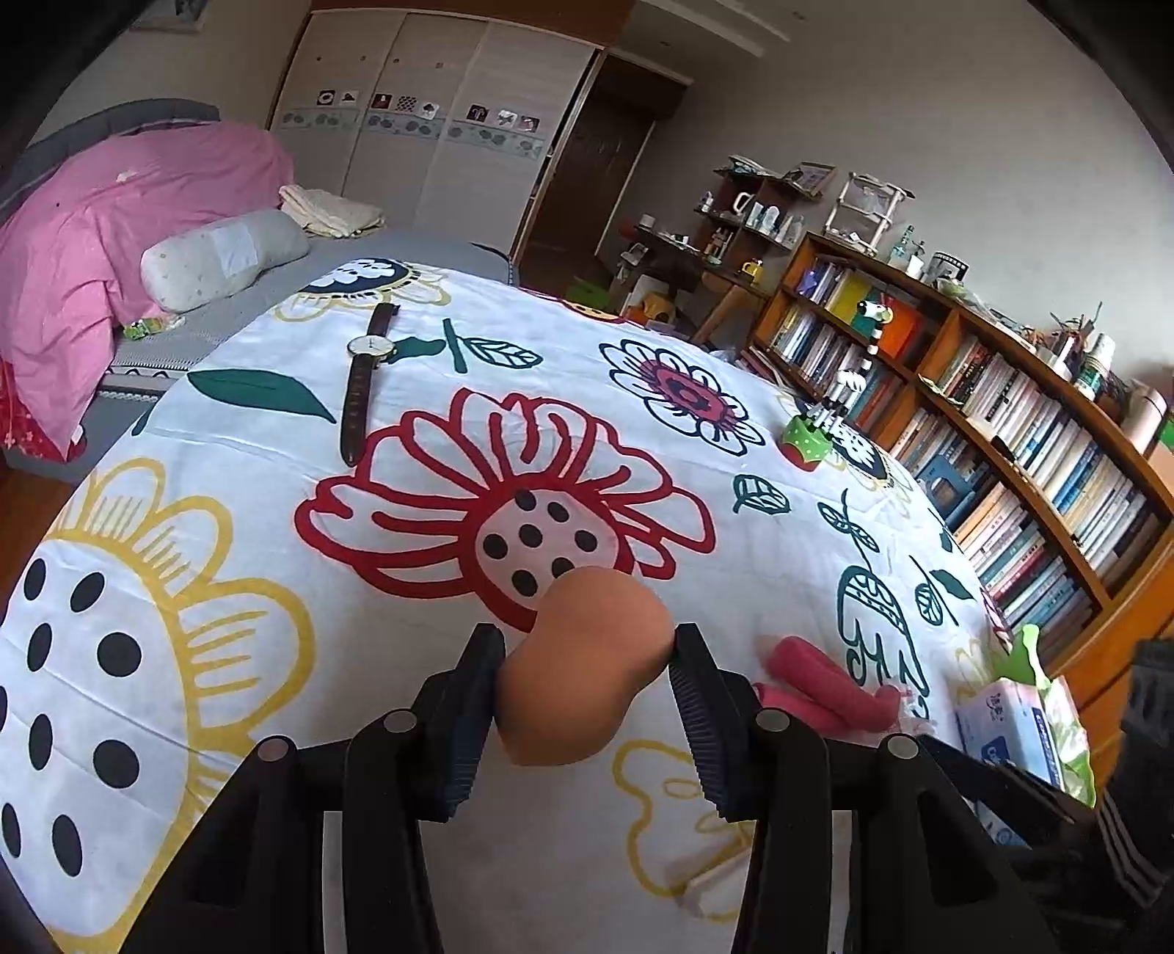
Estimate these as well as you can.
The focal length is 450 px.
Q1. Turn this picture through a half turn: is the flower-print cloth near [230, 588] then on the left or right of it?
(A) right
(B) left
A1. A

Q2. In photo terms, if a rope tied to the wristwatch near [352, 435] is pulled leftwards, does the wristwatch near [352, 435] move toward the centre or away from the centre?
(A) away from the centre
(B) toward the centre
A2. A

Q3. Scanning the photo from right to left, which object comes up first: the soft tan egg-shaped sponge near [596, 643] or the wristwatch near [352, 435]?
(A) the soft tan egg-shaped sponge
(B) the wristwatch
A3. A

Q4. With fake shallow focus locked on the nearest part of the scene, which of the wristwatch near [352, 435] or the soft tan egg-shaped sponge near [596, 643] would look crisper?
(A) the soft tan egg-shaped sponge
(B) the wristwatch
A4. A

